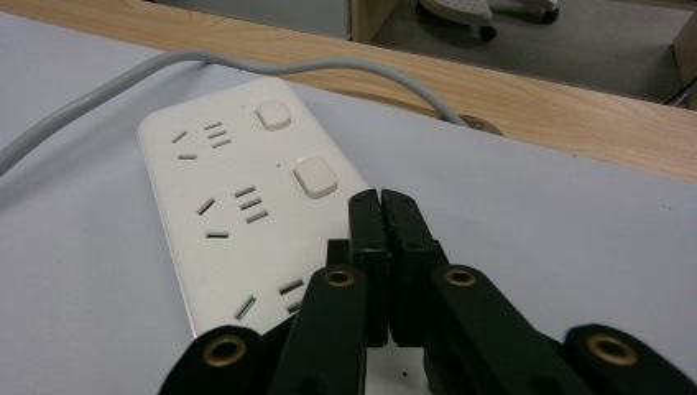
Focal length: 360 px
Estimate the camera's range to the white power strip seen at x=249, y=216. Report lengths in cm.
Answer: about 12.2 centimeters
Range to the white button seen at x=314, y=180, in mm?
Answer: about 129 millimeters
